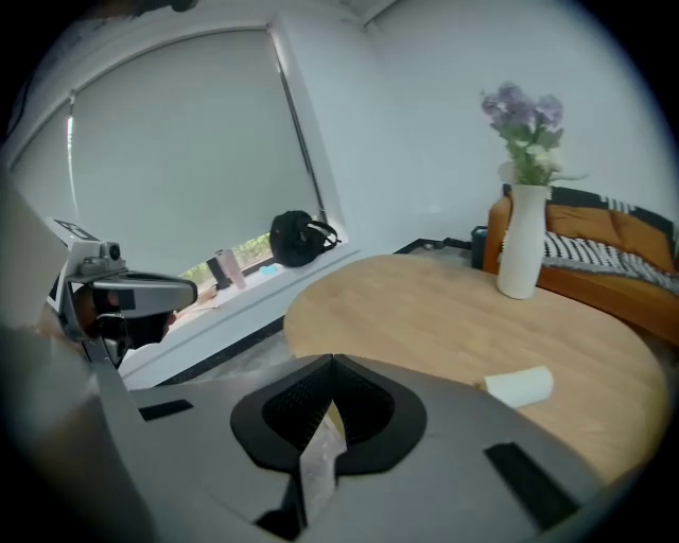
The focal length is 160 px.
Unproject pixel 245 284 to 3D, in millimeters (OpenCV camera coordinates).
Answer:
(-572, 51, 943)

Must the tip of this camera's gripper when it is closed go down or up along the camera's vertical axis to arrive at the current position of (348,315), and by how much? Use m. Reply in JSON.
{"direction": "down", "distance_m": 0.041}

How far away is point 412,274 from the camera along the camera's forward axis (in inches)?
18.02

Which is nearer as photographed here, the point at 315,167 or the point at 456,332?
the point at 456,332

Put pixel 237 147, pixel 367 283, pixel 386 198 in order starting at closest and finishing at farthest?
1. pixel 367 283
2. pixel 237 147
3. pixel 386 198

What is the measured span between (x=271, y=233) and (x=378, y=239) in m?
0.855

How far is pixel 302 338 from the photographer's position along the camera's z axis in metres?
0.349

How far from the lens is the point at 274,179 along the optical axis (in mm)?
992

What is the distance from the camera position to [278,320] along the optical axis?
3.429 ft

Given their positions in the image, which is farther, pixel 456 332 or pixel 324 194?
pixel 324 194

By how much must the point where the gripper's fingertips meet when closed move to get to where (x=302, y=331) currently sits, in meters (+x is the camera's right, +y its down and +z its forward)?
(-0.072, 0.078, 0.264)

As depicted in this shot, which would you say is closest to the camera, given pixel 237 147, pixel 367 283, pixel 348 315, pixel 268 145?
pixel 348 315

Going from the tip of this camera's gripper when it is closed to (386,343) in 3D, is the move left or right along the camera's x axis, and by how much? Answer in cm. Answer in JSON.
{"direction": "right", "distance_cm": 10.3}

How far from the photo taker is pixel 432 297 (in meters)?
0.347

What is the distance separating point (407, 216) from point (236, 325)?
1.705 meters

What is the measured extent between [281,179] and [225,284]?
2.788ft

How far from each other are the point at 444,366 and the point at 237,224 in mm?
1216

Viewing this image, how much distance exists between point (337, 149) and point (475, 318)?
3.887 ft

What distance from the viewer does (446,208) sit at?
4.243 ft

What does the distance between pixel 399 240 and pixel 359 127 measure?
1031mm

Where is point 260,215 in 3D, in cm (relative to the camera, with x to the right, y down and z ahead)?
(-52.3, -42.4, 101.8)

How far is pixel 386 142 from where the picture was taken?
1089mm

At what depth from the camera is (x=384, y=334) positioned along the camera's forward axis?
0.302 m

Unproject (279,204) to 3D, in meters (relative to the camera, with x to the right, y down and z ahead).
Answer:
(-0.404, -0.524, 1.065)

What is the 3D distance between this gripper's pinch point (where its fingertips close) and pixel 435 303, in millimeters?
320

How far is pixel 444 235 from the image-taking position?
1437 mm

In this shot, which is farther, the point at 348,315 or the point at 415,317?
the point at 348,315
